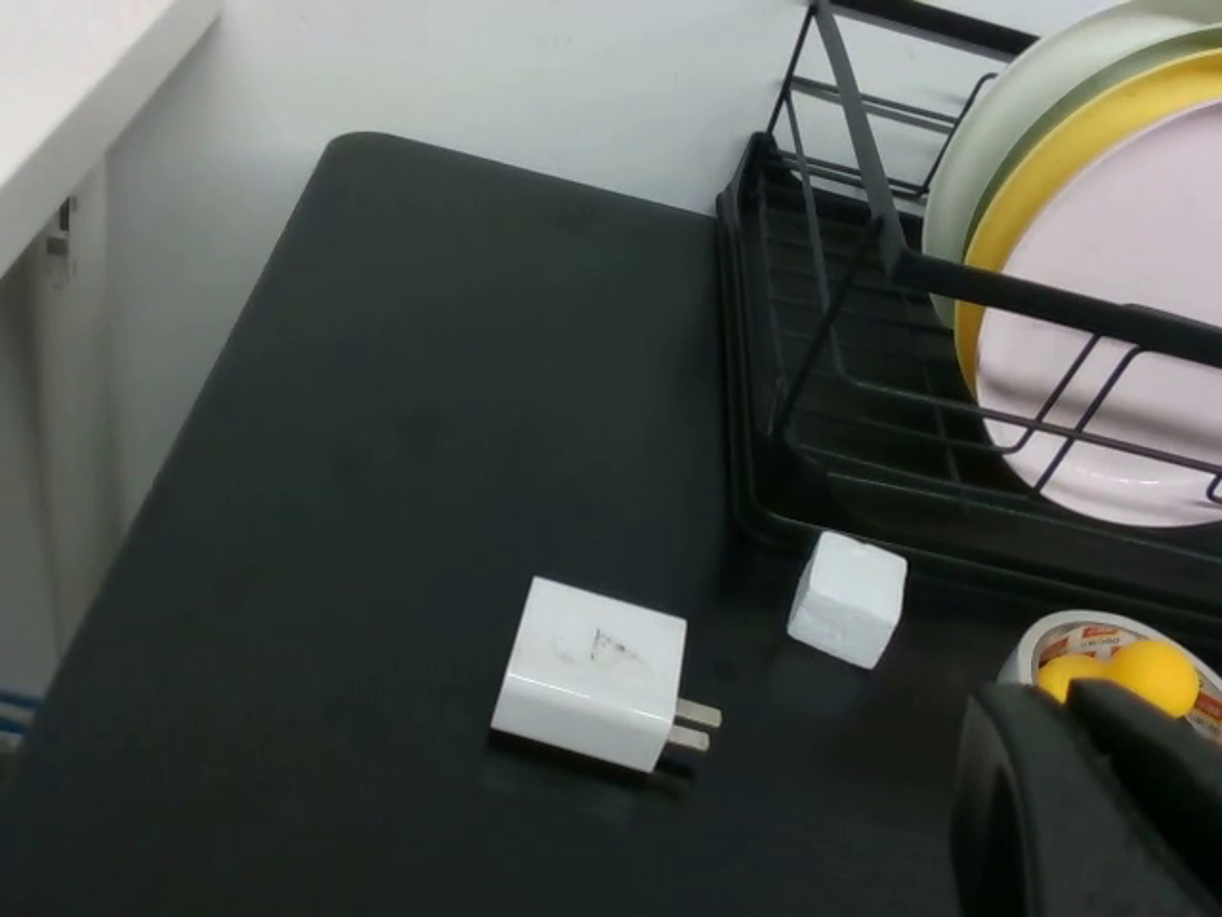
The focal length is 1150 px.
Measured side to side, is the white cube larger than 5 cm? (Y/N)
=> N
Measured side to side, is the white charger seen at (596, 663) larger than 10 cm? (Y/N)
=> N
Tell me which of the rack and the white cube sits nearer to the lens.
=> white cube
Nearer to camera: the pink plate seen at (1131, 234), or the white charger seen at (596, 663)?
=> white charger
